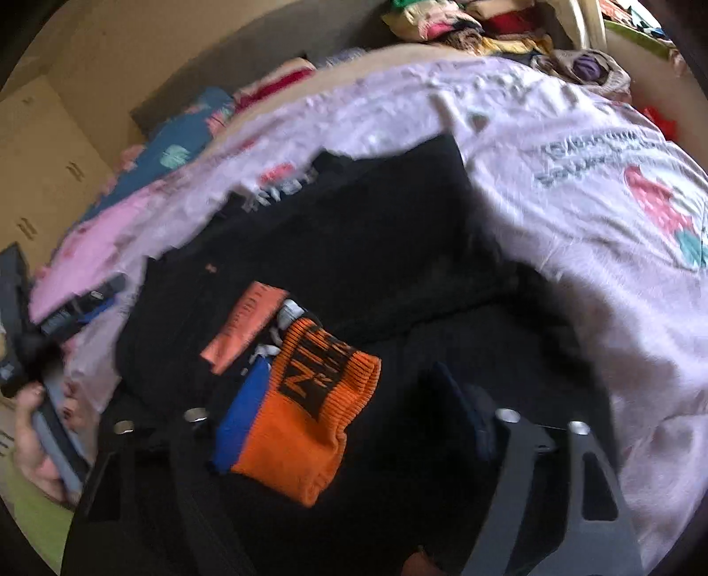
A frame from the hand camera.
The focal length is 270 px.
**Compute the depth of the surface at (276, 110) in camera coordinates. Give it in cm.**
50.3 centimeters.

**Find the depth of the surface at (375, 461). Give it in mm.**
101 millimeters.

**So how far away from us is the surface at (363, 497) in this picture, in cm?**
9.3 centimeters.

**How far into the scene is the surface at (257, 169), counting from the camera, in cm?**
37.9 centimeters.

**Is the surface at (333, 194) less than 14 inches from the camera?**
Yep.

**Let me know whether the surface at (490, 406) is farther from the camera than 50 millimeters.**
Yep.

